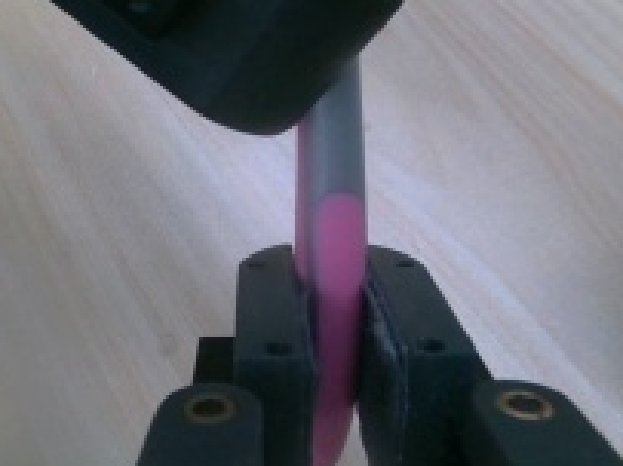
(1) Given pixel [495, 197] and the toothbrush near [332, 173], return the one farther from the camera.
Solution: pixel [495, 197]
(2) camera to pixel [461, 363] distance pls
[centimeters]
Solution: 7.4 centimeters
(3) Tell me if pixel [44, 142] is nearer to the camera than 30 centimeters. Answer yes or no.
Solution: yes
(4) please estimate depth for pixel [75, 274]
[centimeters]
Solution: 18.7 centimeters
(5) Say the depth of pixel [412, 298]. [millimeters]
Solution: 84 millimeters
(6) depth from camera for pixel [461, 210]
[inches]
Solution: 7.3 inches
